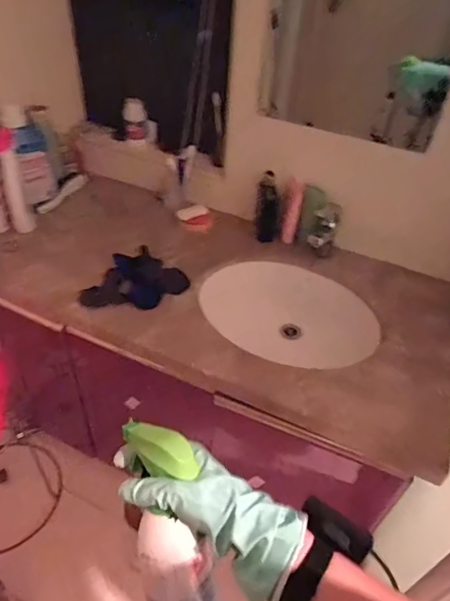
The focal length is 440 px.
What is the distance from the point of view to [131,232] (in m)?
1.255

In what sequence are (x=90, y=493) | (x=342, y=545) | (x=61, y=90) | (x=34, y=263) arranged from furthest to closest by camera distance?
(x=90, y=493) > (x=61, y=90) > (x=34, y=263) > (x=342, y=545)

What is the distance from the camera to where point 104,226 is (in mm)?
1269

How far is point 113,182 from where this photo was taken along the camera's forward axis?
1.513 metres

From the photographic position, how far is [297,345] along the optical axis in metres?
1.288

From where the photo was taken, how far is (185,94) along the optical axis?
124.0 centimetres

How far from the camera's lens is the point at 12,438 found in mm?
1493

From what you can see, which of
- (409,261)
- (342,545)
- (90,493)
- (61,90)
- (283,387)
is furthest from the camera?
(409,261)

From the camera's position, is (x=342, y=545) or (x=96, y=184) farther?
(x=96, y=184)

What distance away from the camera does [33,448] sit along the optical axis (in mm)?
1508

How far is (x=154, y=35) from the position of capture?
121.3 cm

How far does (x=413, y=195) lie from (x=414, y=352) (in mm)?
734

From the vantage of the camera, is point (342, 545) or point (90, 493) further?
point (90, 493)

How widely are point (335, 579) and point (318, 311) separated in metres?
0.865

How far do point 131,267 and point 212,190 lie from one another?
0.428m

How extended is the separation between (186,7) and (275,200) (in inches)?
20.53

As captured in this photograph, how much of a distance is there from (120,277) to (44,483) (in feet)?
2.806

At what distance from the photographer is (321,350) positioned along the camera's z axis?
1.240 m

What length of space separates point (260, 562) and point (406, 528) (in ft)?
1.981

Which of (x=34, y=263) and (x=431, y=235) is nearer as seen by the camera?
(x=34, y=263)

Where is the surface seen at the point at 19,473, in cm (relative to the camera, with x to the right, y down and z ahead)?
(-68.2, 57.3, 147.3)

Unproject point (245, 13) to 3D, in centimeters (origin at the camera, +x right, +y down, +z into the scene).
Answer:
(4.7, -66.4, 102.6)

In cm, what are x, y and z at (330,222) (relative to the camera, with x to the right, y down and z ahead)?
(27.2, -20.2, 114.5)
